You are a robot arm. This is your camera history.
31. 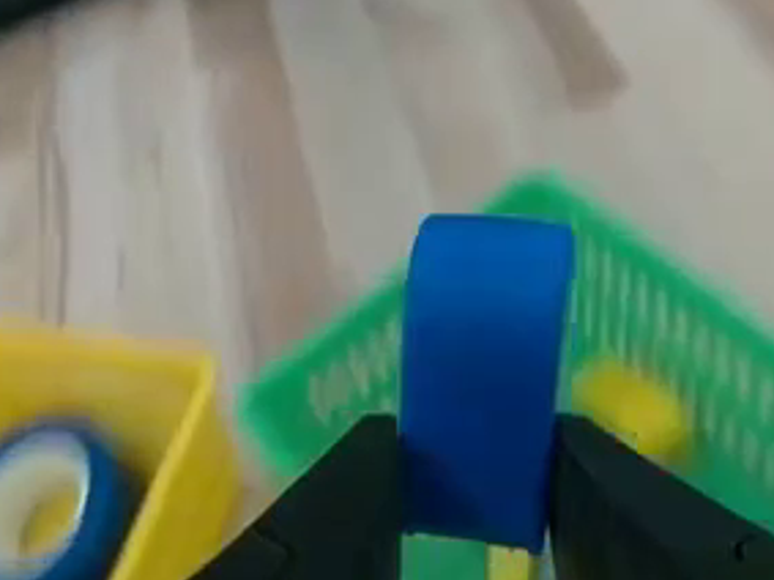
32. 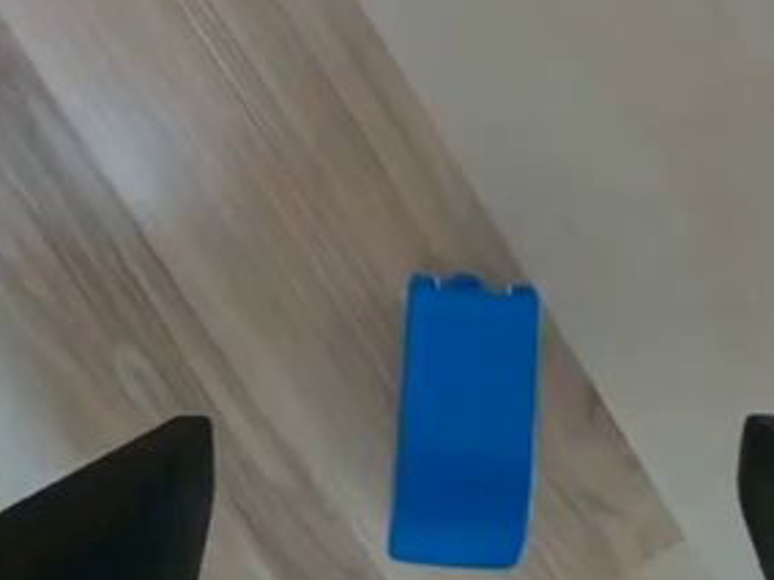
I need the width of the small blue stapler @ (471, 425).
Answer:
Roughly 1.8 cm.
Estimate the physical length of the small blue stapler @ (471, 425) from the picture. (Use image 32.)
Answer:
Roughly 3.8 cm.
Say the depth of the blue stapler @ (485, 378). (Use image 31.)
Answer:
Roughly 9.8 cm.
